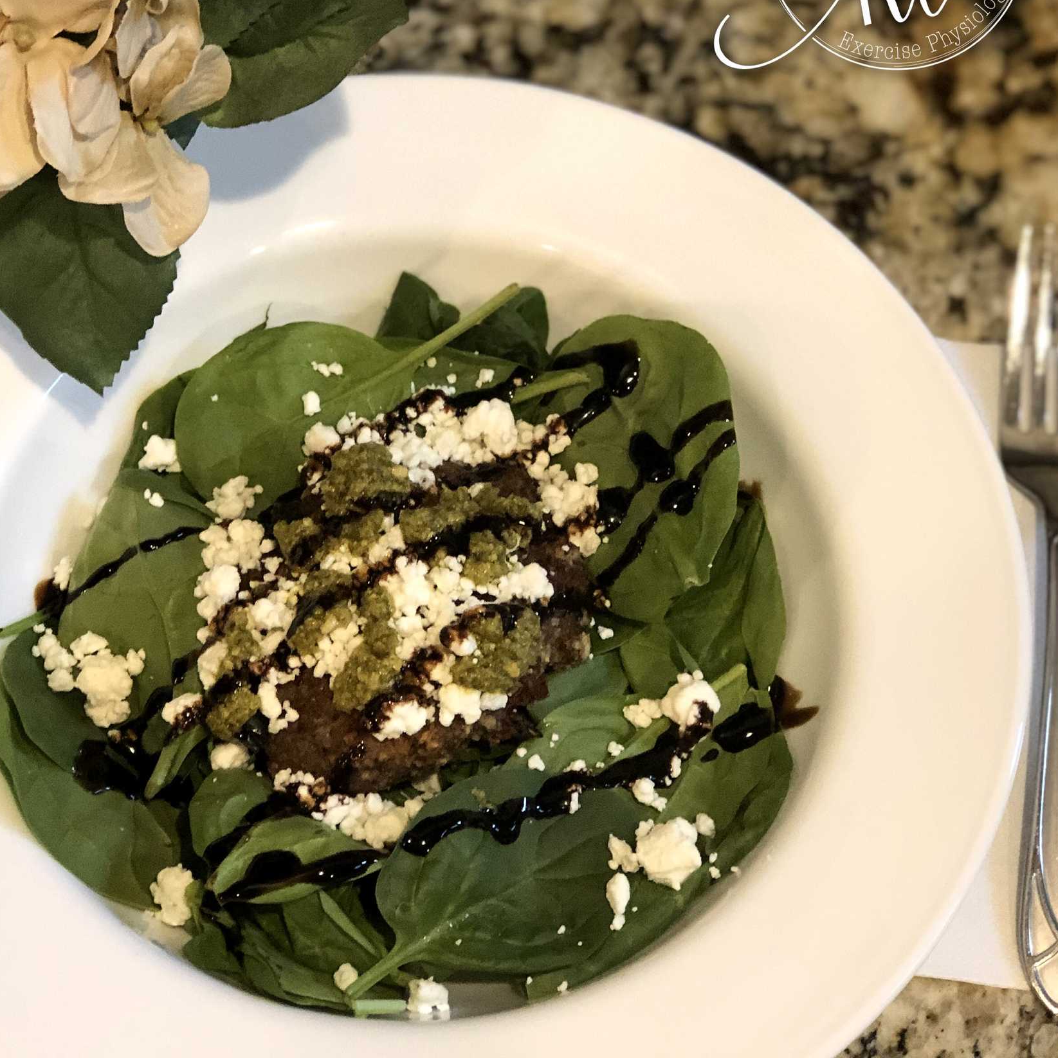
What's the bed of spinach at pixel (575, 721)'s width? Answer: 18.4 centimeters
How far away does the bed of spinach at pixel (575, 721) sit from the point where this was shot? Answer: 41.7 centimeters
